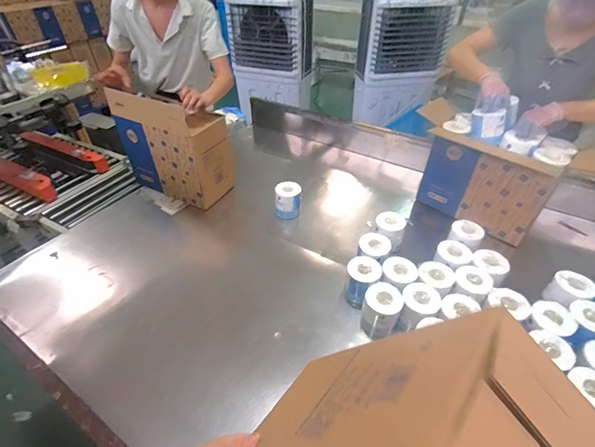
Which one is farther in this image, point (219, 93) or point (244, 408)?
point (219, 93)

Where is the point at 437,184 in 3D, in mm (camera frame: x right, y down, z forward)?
(567, -158, 1327)

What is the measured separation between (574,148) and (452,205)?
41.7 centimetres

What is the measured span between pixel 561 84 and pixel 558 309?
75.9 cm

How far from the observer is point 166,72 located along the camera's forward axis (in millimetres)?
1460

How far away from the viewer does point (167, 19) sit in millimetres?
1355

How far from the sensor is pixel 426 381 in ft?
0.991

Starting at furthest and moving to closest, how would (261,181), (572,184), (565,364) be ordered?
(261,181)
(572,184)
(565,364)

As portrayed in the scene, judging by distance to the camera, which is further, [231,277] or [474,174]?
[231,277]

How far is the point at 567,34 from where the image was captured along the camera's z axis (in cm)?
101.6

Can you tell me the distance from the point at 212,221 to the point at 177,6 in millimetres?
870

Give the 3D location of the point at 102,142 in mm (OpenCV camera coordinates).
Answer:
(-1436, -592, 2401)

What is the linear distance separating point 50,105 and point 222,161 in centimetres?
95.8

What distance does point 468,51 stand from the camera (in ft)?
3.687

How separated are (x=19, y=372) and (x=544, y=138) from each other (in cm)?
242.5

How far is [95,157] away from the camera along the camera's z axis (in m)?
1.997

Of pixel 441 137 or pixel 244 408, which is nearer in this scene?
pixel 244 408

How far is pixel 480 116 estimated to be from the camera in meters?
1.078

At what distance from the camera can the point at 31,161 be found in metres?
1.833

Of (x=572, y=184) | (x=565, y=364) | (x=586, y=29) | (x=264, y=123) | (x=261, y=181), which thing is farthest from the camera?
(x=261, y=181)

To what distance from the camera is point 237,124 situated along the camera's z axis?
2.586 meters

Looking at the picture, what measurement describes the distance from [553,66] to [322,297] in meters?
1.073

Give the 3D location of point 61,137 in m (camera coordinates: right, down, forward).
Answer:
(-1.553, -0.567, 2.155)
